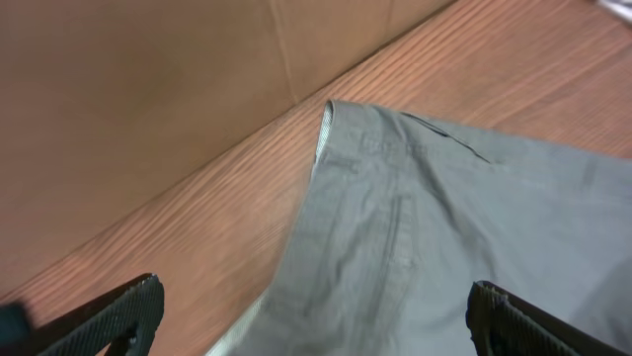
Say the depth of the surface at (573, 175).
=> 0.333 metres
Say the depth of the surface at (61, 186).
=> 0.255 metres
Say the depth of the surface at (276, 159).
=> 0.368 metres
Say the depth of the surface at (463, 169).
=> 0.346 metres
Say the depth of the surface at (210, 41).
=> 0.226 metres
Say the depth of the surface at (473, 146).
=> 0.352 metres
